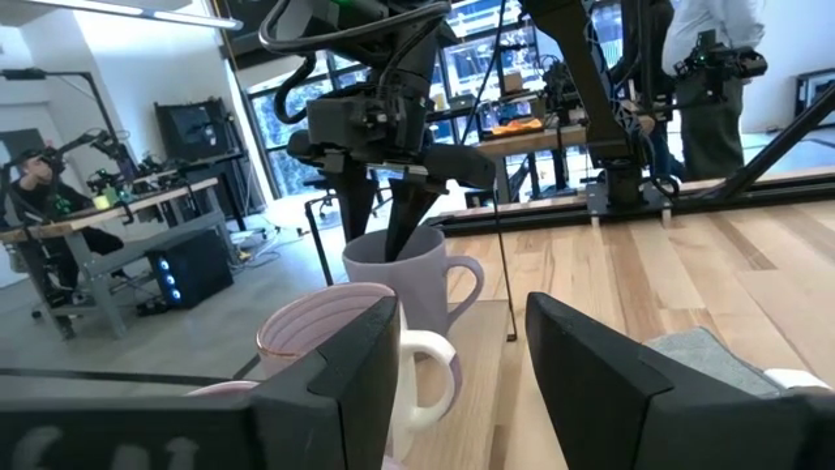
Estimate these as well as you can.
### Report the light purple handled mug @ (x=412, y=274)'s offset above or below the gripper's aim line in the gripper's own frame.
Down: 8.4 cm.

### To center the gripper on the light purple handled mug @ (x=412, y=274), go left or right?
left

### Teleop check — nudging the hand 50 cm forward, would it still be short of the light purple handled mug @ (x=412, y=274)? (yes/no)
No.

